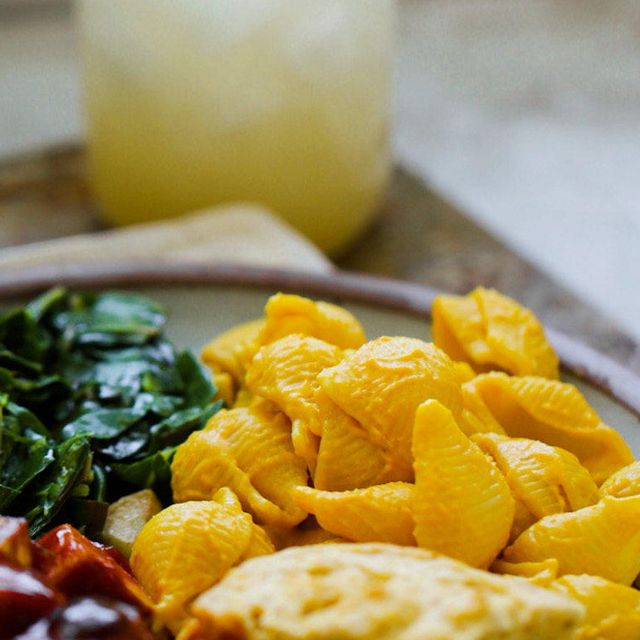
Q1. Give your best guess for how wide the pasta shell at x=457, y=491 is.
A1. approx. 0.019 meters

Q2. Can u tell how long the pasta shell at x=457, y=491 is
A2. approx. 0.034 meters

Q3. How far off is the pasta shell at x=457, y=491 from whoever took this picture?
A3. approx. 0.525 meters

